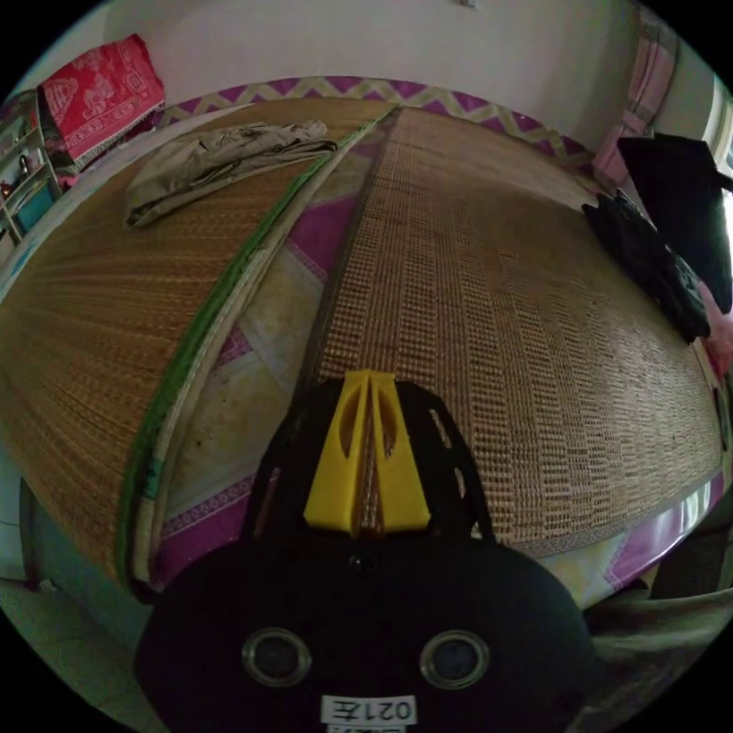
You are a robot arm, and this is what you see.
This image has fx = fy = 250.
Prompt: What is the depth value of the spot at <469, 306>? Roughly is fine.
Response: It's 0.27 m away.

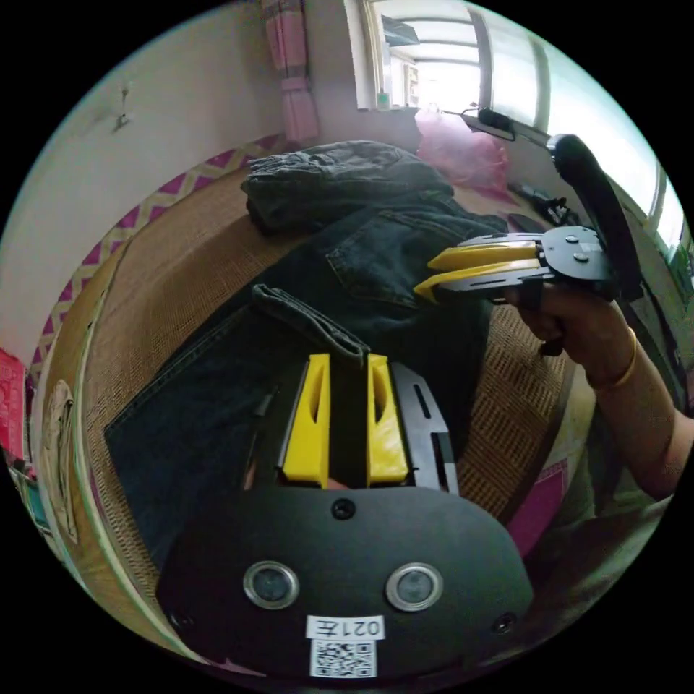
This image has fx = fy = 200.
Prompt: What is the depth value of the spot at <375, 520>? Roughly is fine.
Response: It's 0.04 m away.

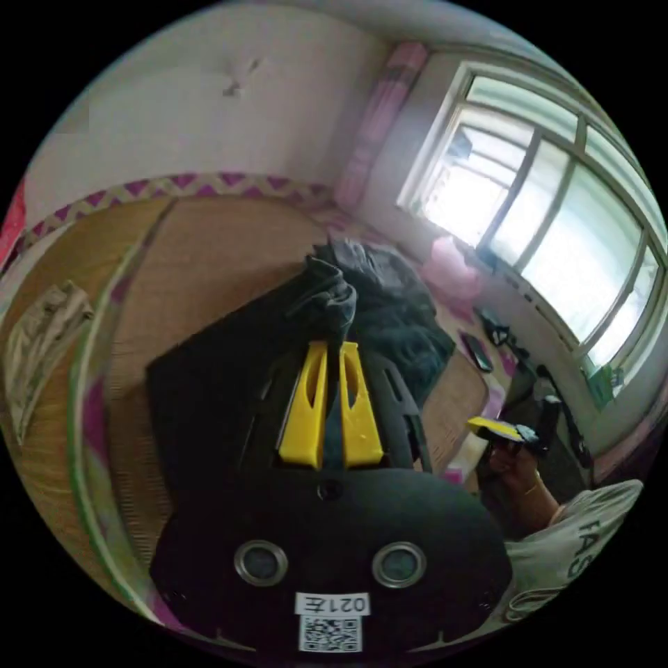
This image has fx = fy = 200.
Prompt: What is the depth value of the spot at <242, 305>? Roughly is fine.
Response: It's 0.49 m away.

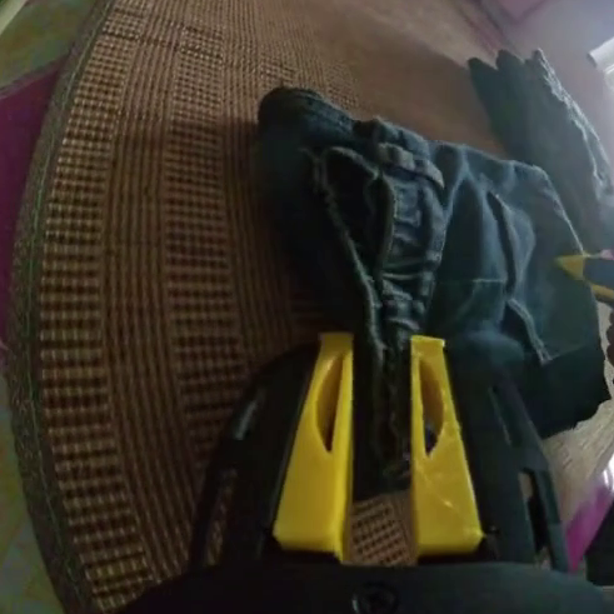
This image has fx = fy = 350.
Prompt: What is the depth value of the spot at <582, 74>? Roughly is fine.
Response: It's 1.12 m away.

